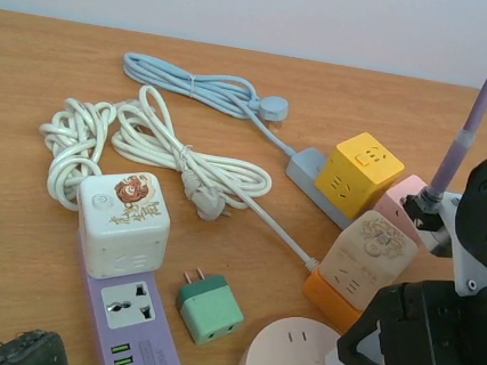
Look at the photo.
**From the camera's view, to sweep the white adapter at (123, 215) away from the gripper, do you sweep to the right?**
no

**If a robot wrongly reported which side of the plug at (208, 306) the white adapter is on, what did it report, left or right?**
right

